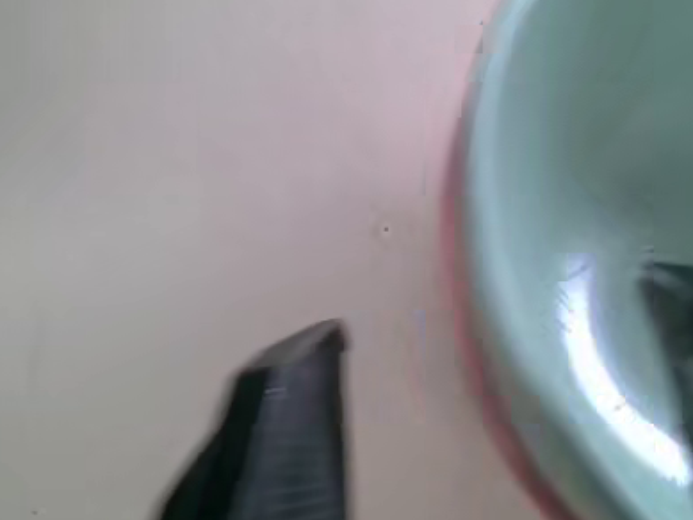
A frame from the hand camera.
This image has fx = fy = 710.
**Question:** The spot at pixel x=280, y=492 nearer to the lens than the spot at pixel x=264, y=150? True or false?
**Answer:** true

**Question:** Checking: how far is the spot at pixel x=499, y=100 from my camera right now (centimetres)? Digits only.
**Answer:** 10.6

**Question:** What depth would a depth sensor at the camera report for the spot at pixel x=344, y=175 (centimetres)? Digits only.
**Answer:** 15.9

